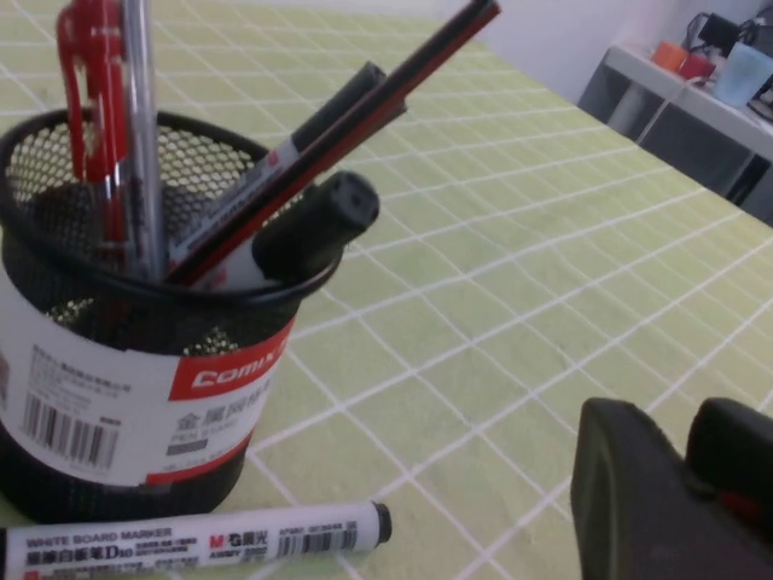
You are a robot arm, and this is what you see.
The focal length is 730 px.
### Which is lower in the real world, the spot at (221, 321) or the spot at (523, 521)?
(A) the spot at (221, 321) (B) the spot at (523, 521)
(B)

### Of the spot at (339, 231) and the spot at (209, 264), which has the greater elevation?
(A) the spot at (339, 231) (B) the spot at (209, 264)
(A)

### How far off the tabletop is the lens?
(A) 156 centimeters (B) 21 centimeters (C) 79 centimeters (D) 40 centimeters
(B)

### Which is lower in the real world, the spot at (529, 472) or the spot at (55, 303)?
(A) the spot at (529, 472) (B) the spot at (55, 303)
(A)

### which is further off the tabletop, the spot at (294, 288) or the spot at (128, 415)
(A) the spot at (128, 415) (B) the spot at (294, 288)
(B)

